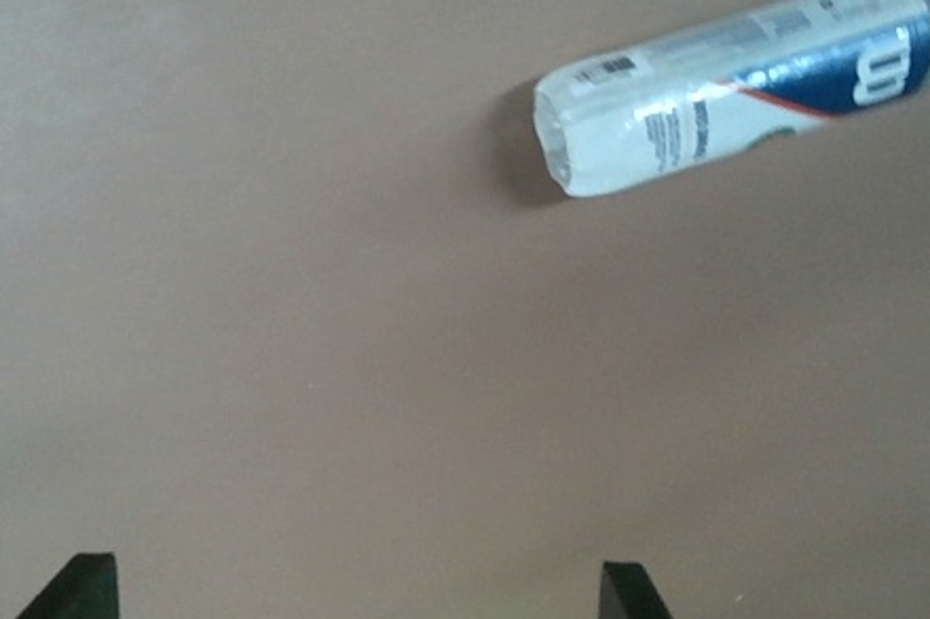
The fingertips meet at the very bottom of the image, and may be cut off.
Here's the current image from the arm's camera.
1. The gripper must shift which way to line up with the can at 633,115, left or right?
right
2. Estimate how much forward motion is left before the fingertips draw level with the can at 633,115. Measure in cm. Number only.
28.1
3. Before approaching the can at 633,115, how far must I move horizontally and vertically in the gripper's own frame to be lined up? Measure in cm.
right: 12.6, up: 13.5
